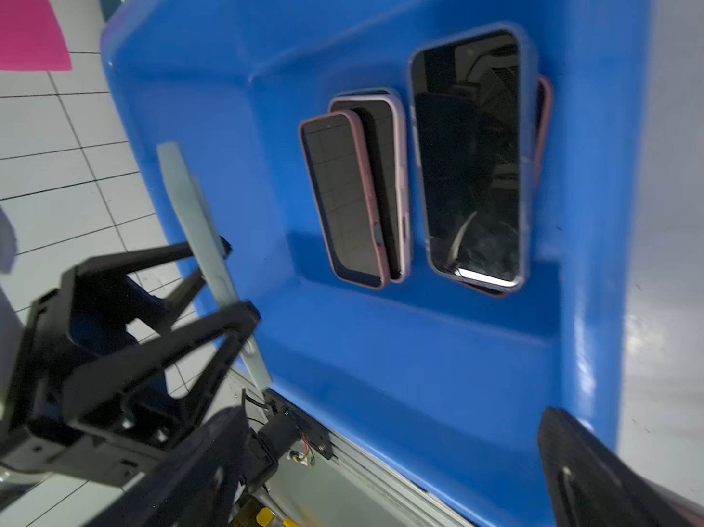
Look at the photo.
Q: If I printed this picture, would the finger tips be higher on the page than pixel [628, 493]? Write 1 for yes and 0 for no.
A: 1.
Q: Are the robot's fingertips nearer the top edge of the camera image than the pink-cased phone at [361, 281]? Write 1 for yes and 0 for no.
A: 0.
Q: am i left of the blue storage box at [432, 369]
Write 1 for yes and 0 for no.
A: 1
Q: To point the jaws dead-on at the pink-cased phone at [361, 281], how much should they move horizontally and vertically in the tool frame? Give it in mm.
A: Move the gripper 34 millimetres left and 84 millimetres down.
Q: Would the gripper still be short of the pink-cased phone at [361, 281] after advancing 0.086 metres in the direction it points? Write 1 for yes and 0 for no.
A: 1
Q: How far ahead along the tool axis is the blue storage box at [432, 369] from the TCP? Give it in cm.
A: Looks like 12.9 centimetres.
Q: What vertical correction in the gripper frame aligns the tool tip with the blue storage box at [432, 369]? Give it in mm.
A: You'd move 114 millimetres down.
